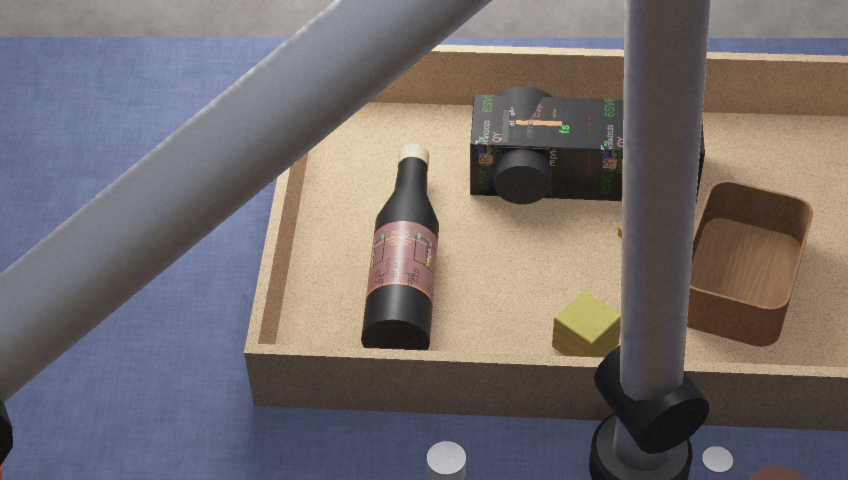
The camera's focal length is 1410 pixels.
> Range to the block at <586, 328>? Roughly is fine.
1.2 meters
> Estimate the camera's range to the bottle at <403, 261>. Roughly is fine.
1.3 meters
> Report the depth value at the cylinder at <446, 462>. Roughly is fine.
1.2 meters
